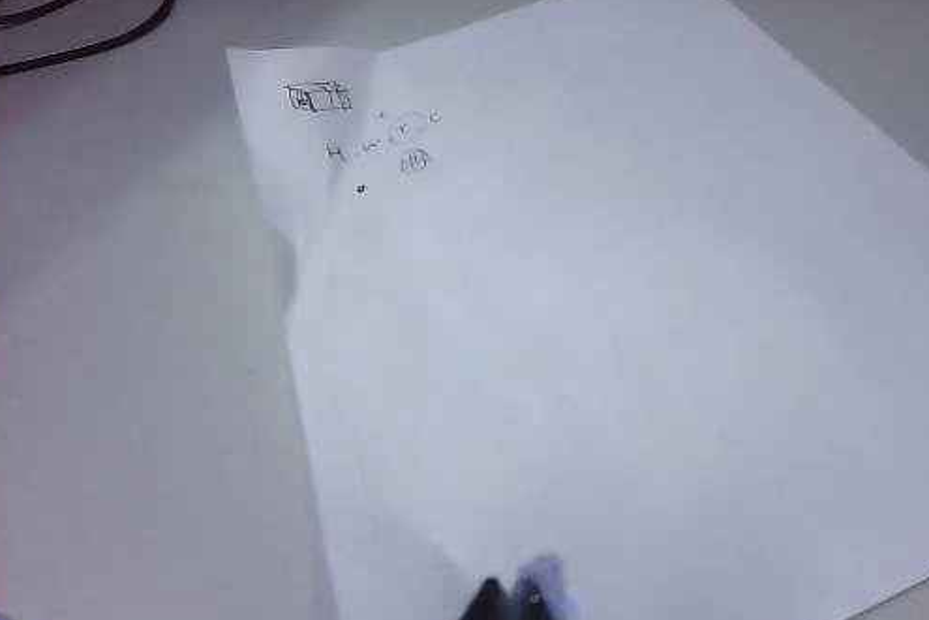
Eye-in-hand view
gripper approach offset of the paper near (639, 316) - 14.6 cm.
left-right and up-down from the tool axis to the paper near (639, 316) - 2.1 cm to the right; 6.7 cm down.
